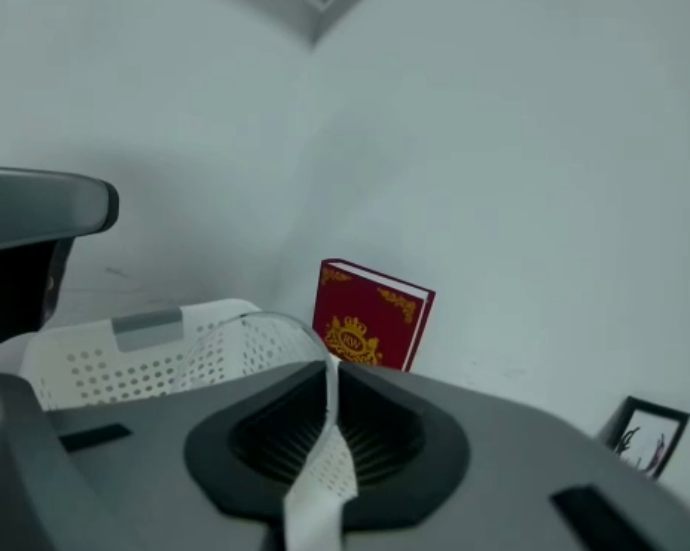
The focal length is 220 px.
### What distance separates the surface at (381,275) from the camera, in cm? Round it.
About 33 cm from the camera.

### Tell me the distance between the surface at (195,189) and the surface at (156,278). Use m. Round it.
Roughly 0.19 m in a straight line.

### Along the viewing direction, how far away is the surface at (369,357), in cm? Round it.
I'd estimate 31 cm.

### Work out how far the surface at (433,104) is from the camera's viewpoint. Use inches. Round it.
Around 12 in.

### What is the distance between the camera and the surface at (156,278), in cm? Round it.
That's 36 cm.

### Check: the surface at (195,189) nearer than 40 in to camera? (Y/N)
Y.

